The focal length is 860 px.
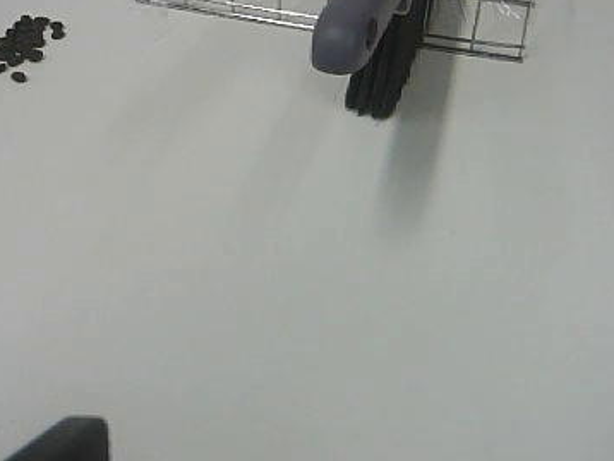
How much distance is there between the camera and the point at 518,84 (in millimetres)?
612

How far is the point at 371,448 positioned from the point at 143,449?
0.11 metres

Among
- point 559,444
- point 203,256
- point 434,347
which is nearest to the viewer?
point 559,444

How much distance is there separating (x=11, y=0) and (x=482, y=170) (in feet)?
1.25

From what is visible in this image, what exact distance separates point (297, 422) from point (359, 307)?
3.10 inches

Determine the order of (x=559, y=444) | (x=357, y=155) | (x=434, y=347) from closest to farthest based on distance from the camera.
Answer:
(x=559, y=444) < (x=434, y=347) < (x=357, y=155)

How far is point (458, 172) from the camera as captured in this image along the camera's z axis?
1.790 ft

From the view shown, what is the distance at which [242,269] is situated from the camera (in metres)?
0.49

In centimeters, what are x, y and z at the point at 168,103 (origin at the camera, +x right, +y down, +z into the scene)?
(-9.2, -8.5, 59.0)

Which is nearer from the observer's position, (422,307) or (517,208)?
(422,307)

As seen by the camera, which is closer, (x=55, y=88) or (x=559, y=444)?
(x=559, y=444)

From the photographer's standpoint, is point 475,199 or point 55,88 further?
point 55,88

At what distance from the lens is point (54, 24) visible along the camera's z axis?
649 millimetres

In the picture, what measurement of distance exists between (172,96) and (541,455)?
0.34m

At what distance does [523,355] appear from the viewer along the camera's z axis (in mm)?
445

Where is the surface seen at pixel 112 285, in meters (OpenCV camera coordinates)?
(-0.106, 0.030, 0.478)

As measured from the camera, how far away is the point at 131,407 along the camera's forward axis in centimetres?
42.5

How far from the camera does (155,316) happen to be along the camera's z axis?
464mm

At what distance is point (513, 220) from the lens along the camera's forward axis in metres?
0.52

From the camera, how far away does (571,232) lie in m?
0.51

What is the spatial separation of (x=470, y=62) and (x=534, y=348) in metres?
0.26

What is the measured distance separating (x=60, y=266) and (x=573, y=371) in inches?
11.17

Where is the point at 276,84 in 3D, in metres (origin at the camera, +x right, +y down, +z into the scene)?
(-0.021, -0.102, 0.608)
